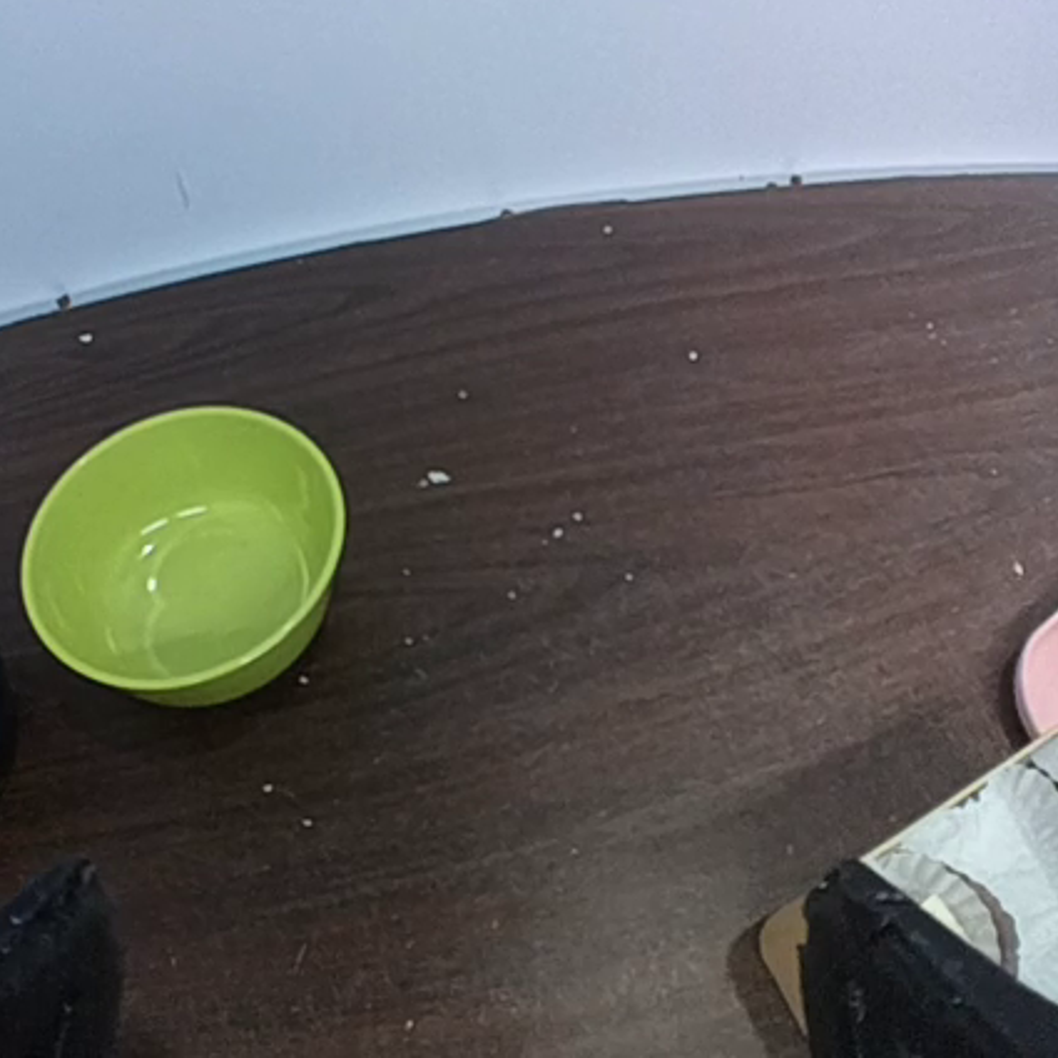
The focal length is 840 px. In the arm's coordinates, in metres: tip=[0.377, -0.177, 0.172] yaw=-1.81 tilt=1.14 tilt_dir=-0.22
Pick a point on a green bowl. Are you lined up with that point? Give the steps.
Green bowl: at (185, 548)
Where the gripper would land if it went straight down: (483, 1020)
Gap right in the image ≈ -0.111 m
Gap up in the image ≈ 0.163 m
Image right, in the arm's axes = (cos(yaw), sin(yaw)) = (cos(-1.81), sin(-1.81)) = (-0.237, -0.972)
Image up, in the arm's axes = (-sin(yaw), cos(yaw)) = (0.972, -0.237)
Move = gap right × image right + gap up × image up = -0.111 × (-0.237, -0.972) + 0.163 × (0.972, -0.237) = (0.185, 0.069) m
New position = tip + move = (0.377, -0.177) + (0.185, 0.069) = (0.562, -0.108) m
Length of the move = √(0.185² + 0.069²) = 0.197 m
Lined up (within 0.02 m)? 0.197 ≥ 0.02, so no
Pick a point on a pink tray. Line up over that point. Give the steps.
Pink tray: at (1046, 703)
Where the gripper would land if it went straight down: (483, 1020)
Gap right in the image ≈ 0.217 m
Gap up in the image ≈ 0.086 m
Image right, in the arm's axes = (cos(yaw), sin(yaw)) = (cos(-1.81), sin(-1.81)) = (-0.237, -0.972)
Image up, in the arm's axes = (-sin(yaw), cos(yaw)) = (0.972, -0.237)
Move = gap right × image right + gap up × image up = 0.217 × (-0.237, -0.972) + 0.086 × (0.972, -0.237) = (0.032, -0.231) m
New position = tip + move = (0.377, -0.177) + (0.032, -0.231) = (0.409, -0.408) m
Length of the move = √(0.032² + (-0.231)²) = 0.233 m
Lined up already (within 0.02 m)? 0.233 ≥ 0.02, so no
